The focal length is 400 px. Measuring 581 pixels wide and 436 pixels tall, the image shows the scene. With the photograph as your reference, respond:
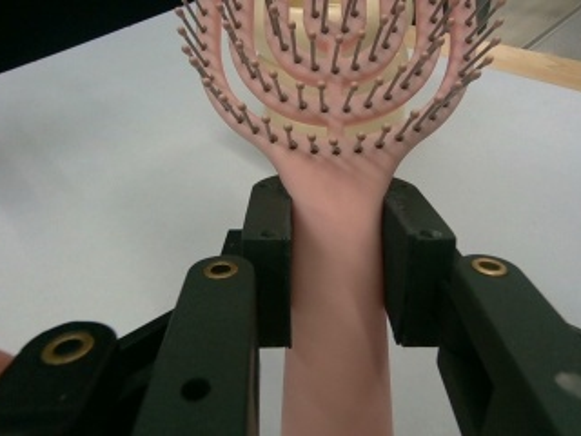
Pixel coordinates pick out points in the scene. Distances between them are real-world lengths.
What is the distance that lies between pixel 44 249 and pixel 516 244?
0.277 m

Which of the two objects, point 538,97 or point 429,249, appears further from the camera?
point 538,97

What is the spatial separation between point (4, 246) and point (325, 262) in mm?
252

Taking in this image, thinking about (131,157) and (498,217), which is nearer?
(498,217)

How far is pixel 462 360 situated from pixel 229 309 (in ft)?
0.144

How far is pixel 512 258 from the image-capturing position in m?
0.203

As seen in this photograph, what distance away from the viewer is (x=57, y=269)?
0.772 ft

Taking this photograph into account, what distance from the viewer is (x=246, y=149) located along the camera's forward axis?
0.299m

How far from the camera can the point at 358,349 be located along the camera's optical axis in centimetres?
8.2

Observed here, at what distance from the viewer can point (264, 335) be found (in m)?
0.079

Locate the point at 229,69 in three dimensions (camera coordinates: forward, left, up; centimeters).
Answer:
(40.3, 6.1, 15.0)

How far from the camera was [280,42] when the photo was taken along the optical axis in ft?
0.283

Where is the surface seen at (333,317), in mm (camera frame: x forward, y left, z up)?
(84, -9, -21)

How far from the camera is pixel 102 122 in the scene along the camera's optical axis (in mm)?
353

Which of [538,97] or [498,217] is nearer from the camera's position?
[498,217]

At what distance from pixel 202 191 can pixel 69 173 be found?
0.114 meters

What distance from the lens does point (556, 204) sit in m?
0.225

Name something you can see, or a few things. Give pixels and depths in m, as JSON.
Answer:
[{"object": "cream holder", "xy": [336, 20], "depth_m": 0.086}, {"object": "pink hairbrush", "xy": [336, 109], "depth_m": 0.087}]
